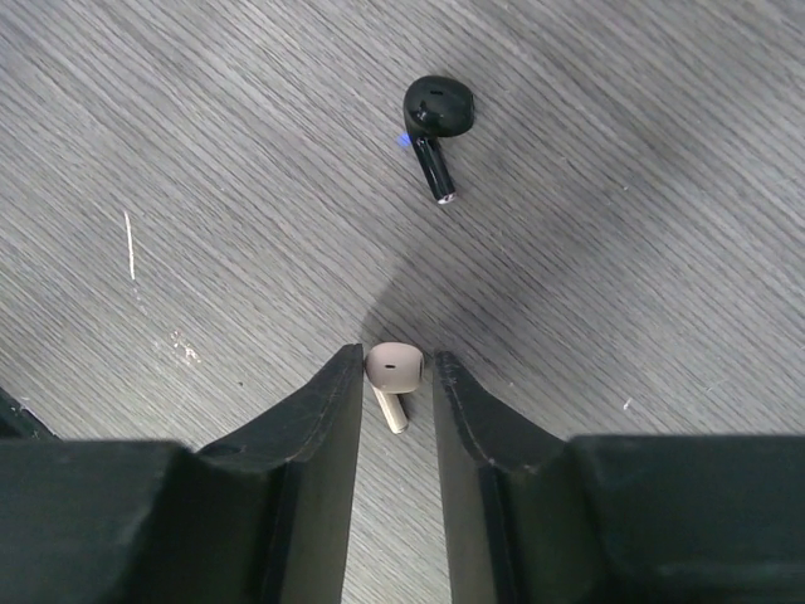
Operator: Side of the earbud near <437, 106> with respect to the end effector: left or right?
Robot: right
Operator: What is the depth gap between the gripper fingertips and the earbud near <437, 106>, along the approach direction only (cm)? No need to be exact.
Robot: Something like 3 cm.
